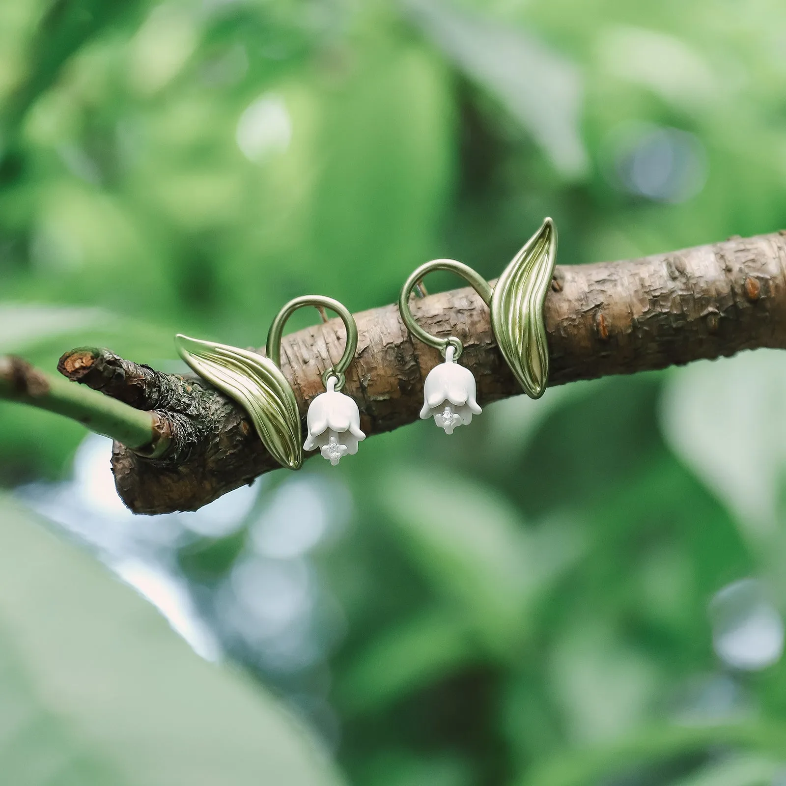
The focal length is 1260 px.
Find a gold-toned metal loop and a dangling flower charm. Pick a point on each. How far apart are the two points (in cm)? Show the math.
Gold-toned metal loop: at (416, 282), depth ≈ 15.5 cm
Dangling flower charm: at (450, 395), depth ≈ 14.7 cm
Gap in the image plane ≈ 1.4 cm
Depth gap = 15.5 − 14.7 = 0.8 cm
Total distance = √(gap in the image plane² + depth gap²) = √(1.4² + 0.8²) = 1.6 cm
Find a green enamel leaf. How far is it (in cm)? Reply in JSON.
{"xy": [526, 310], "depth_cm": 15.3}
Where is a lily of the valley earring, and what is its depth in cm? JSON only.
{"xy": [505, 328], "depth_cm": 15.3}
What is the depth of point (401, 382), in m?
0.154
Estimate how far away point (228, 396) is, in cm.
14.8
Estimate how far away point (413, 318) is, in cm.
15.5
